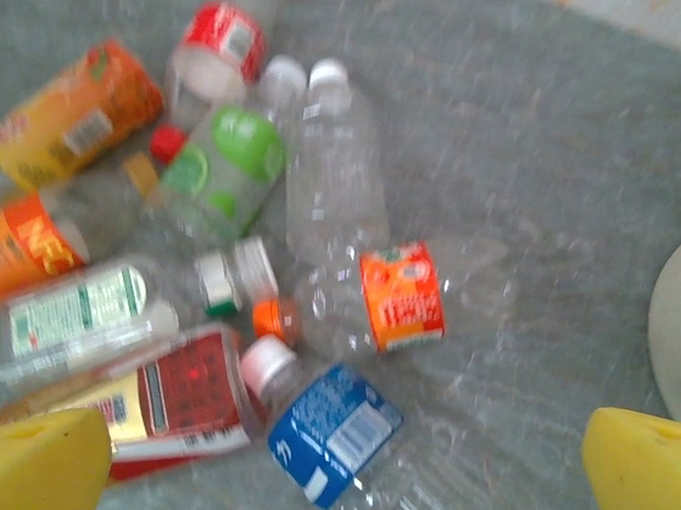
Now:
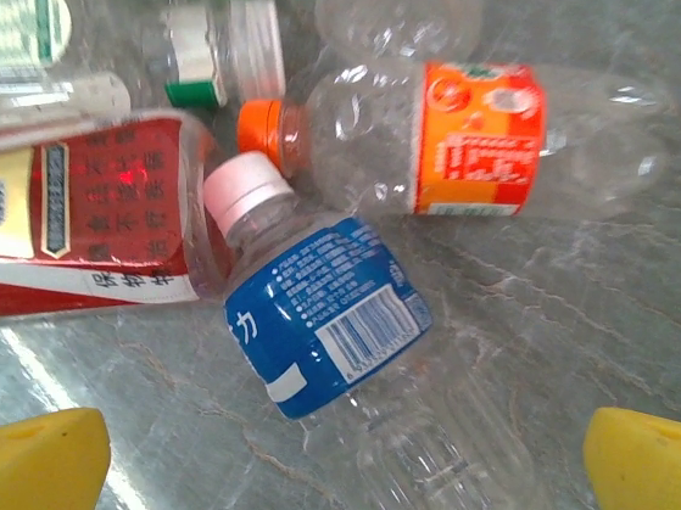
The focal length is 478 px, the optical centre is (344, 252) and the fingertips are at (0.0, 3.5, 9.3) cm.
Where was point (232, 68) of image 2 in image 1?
[242, 286]
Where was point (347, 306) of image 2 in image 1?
[342, 421]
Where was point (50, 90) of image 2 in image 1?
[138, 330]
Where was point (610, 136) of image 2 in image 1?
[479, 276]
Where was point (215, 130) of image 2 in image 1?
[237, 326]
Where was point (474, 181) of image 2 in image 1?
[407, 323]
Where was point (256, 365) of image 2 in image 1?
[295, 477]
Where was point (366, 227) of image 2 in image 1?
[345, 368]
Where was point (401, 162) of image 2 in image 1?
[361, 320]
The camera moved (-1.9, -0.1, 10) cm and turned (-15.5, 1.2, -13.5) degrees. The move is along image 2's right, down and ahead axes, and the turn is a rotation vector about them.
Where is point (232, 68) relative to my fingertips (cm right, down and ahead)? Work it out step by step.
In image 1: (242, 286)
Lens distortion: small
Without the rotation = (242, 286) rotated by (15.5, -1.2, 13.5) degrees = (239, 129)
Disparity in y = 129 - 68 = 61 px
Pixels from centre = 129 - 252 = -123 px
Depth = (focal length * move down - pixels from centre * move ahead) / disparity = (478 * (-0.1) - (-123) * 10) / 61 = (-47.8 - (-1230)) / 61 = 1182.2 / 61 = 19.4 cm
Right of the camera = (x - centre x) * depth / focal length = (232 - 344) * 19.4 / 478 = -4.5 cm
Down from the camera = (y - centre y) * depth / focal length = (68 - 252) * 19.4 / 478 = -7.5 cm
Offset = (right, down, depth) - fingertips = (-4.5, -7.5, 19.4) - (0.0, 3.5, 9.3) = (-4.5, -11.0, 10.1) cm
Is that point where the fingertips would close? no
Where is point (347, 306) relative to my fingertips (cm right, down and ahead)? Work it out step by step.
In image 1: (342, 421)
Lens distortion: small
Without the rotation = (342, 421) rotated by (15.5, -1.2, 13.5) degrees = (310, 280)
Disparity in x = 310 - 347 = -37 px
Pixels from centre = 310 - 344 = -34 px
Depth = (focal length * move right - pixels from centre * move ahead) / disparity = (478 * (-1.9) - (-34) * 10) / (-37) = (-908.2 - (-340)) / (-37) = -568.2 / (-37) = 15.4 cm
Right of the camera = (x - centre x) * depth / focal length = (347 - 344) * 15.4 / 478 = 0.1 cm
Down from the camera = (y - centre y) * depth / focal length = (306 - 252) * 15.4 / 478 = 1.7 cm
Offset = (right, down, depth) - fingertips = (0.1, 1.7, 15.4) - (0.0, 3.5, 9.3) = (0.1, -1.8, 6.1) cm
Is that point where the fingertips would close? no
